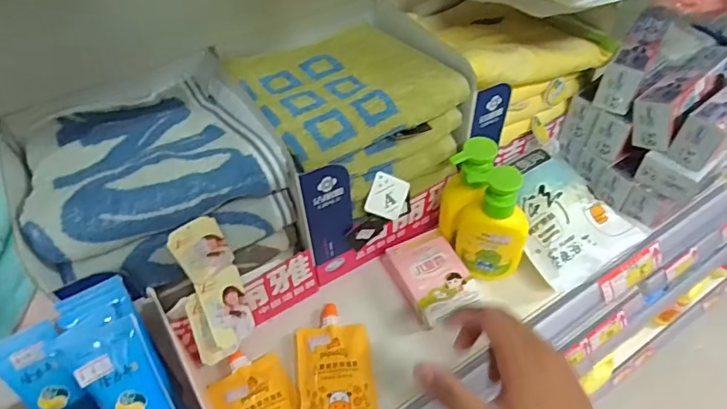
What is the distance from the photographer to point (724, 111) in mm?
489

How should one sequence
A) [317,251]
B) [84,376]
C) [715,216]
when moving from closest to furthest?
1. [84,376]
2. [317,251]
3. [715,216]

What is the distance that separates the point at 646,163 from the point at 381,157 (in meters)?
0.30

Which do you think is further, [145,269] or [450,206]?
[450,206]

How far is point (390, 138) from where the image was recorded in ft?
1.49

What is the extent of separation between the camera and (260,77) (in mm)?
478

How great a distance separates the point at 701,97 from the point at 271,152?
0.47 meters

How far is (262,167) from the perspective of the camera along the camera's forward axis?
39.1 centimetres

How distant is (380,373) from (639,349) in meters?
1.25

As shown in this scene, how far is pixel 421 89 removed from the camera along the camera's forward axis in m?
0.45

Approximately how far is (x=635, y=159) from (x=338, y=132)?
0.36m

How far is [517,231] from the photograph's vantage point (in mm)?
481

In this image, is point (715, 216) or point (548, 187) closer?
point (548, 187)

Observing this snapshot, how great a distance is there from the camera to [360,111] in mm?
432

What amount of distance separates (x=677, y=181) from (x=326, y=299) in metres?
0.40

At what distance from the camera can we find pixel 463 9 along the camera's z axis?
0.63 m

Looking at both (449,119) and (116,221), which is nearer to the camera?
(116,221)

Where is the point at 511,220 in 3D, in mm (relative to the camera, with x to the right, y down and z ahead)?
(145, 16, 478)

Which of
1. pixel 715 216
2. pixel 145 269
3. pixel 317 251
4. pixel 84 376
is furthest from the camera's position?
pixel 715 216

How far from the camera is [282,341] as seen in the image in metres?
0.51

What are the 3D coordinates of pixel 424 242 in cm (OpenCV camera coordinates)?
(6.7, 4.2, 54.0)

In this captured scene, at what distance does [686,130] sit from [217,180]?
1.505 feet

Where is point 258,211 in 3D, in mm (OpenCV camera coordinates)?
(-92, 6, 430)
